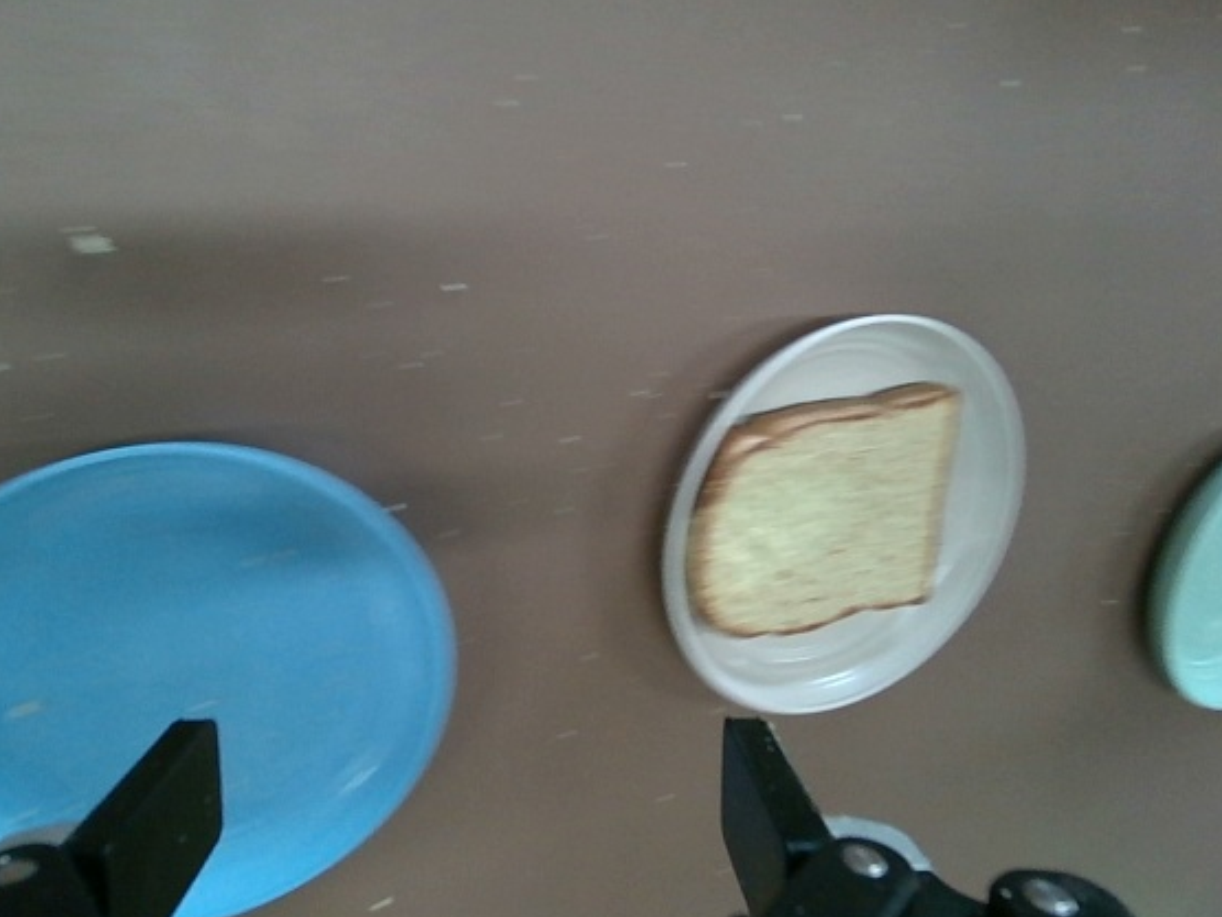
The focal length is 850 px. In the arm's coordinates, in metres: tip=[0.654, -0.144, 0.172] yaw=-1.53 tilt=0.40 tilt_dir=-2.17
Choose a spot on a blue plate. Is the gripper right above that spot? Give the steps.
Blue plate: pixel (117, 592)
Going straight down, the gripper lands at: (350, 439)
Error right in the image ≈ -0.088 m
Error up in the image ≈ -0.043 m
Image right, in the arm's axes = (cos(yaw), sin(yaw)) = (cos(-1.53), sin(-1.53)) = (0.041, -0.999)
Image up, in the arm's axes = (-sin(yaw), cos(yaw)) = (0.999, 0.041)
Move = error right * image right + error up * image up = -0.088 * (0.041, -0.999) + (-0.043) * (0.999, 0.041) = (-0.047, 0.086) m
New position = tip + move = (0.654, -0.144) + (-0.047, 0.086) = (0.607, -0.058) m
Distance to move = sqrt((-0.047)^2 + 0.086^2) = 0.098 m
Lined up (within 0.02 m)? 0.098 >= 0.02, so no
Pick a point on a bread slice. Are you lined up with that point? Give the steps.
Bread slice: pixel (816, 520)
Going straight down, the gripper lands at: (350, 439)
Error right in the image ≈ 0.208 m
Error up in the image ≈ -0.064 m
Image right, in the arm's axes = (cos(yaw), sin(yaw)) = (cos(-1.53), sin(-1.53)) = (0.041, -0.999)
Image up, in the arm's axes = (-sin(yaw), cos(yaw)) = (0.999, 0.041)
Move = error right * image right + error up * image up = 0.208 * (0.041, -0.999) + (-0.064) * (0.999, 0.041) = (-0.055, -0.210) m
New position = tip + move = (0.654, -0.144) + (-0.055, -0.210) = (0.599, -0.354) m
Distance to move = sqrt((-0.055)^2 + (-0.210)^2) = 0.217 m
Lined up (within 0.02 m)? 0.217 >= 0.02, so no
